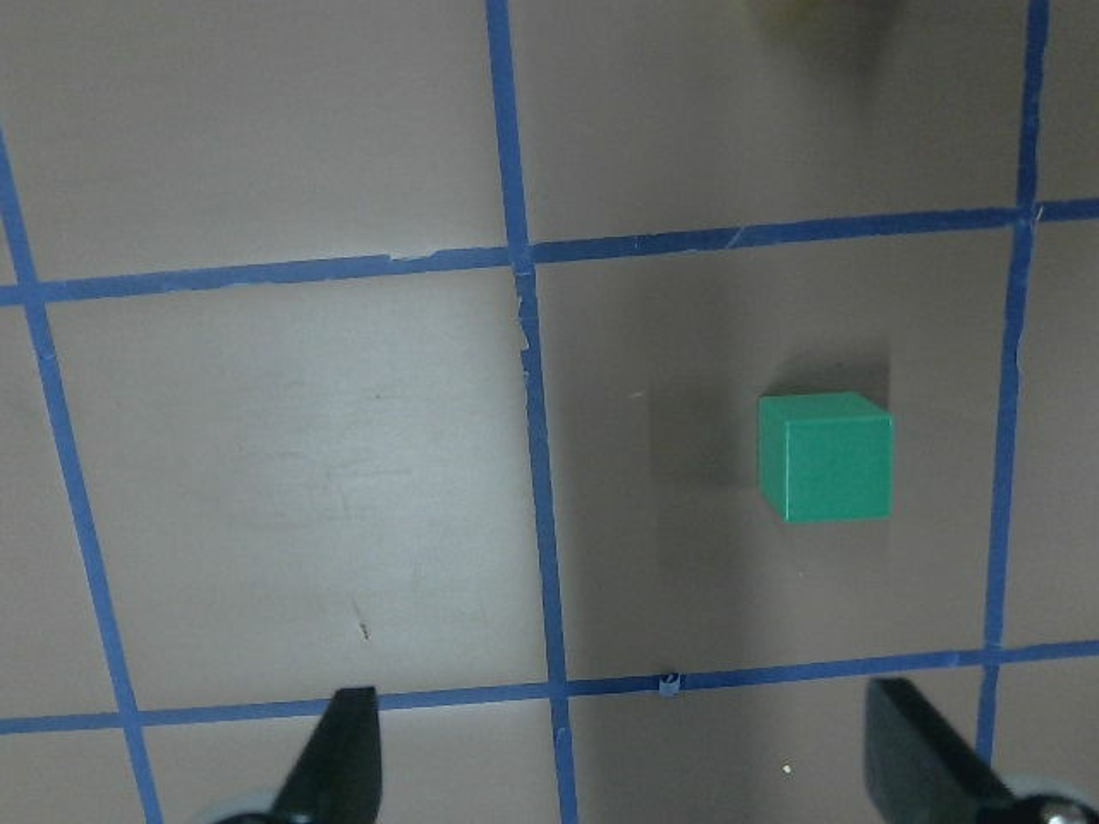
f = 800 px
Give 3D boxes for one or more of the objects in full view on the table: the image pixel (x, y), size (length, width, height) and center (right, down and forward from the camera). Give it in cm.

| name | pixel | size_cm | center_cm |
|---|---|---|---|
| green cube | [823, 457] | [5.2, 5.2, 5.0] | [12.9, 1.9, 38.4] |

